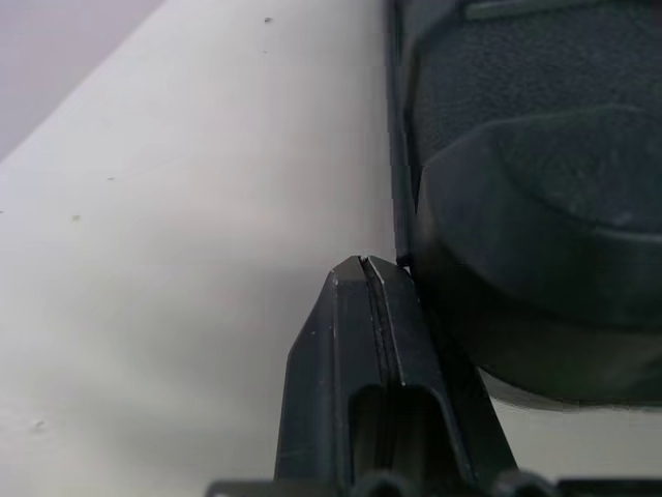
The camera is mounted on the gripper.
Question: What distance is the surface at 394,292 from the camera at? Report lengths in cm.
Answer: about 7.2 centimeters

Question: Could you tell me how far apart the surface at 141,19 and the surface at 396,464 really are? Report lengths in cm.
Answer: about 22.9 centimeters

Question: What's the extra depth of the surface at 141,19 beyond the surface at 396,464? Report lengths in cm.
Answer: about 13.6 centimeters

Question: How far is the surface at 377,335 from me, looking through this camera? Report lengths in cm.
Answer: about 6.5 centimeters

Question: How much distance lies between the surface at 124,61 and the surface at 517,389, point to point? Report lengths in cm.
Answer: about 20.9 centimeters

